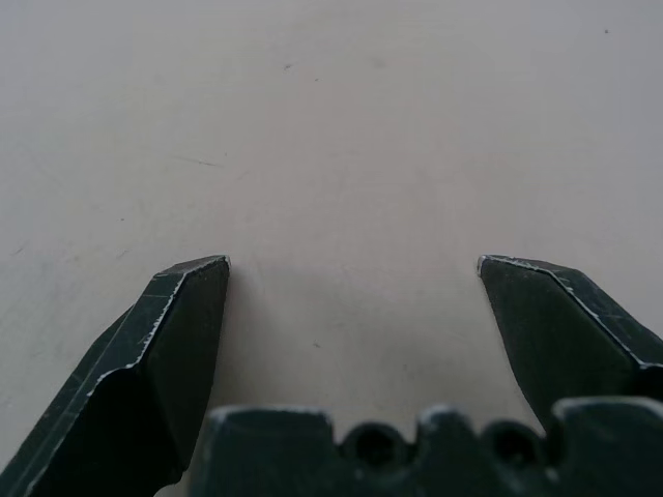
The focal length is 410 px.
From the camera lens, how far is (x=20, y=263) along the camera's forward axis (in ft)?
0.348

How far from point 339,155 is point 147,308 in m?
0.079

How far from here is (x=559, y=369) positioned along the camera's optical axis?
0.072m

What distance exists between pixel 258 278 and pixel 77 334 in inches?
1.77

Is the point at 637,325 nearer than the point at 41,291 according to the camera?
Yes

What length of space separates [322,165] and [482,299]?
0.197 ft

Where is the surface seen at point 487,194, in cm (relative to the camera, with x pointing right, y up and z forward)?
(4.8, 1.6, 12.0)

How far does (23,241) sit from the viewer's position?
10.9cm

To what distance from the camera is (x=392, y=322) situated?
101mm

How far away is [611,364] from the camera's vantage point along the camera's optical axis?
2.41 inches

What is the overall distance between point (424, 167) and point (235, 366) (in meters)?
0.079

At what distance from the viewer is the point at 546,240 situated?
0.370 ft

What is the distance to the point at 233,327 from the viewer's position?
0.329 feet

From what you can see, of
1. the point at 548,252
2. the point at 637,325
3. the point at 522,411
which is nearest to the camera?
the point at 637,325

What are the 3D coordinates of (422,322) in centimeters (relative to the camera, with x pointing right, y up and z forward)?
(2.4, -1.8, 10.1)

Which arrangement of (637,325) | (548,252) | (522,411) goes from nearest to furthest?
1. (637,325)
2. (522,411)
3. (548,252)

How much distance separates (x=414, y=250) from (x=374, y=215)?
15 millimetres

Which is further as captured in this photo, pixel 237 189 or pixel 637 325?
pixel 237 189

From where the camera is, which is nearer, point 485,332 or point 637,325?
point 637,325

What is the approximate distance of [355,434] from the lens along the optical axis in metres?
0.061

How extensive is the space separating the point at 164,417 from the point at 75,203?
8.1 centimetres

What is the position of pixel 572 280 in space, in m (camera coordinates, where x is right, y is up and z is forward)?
(0.044, -0.006, 0.073)

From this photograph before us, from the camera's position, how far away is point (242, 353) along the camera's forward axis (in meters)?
0.097
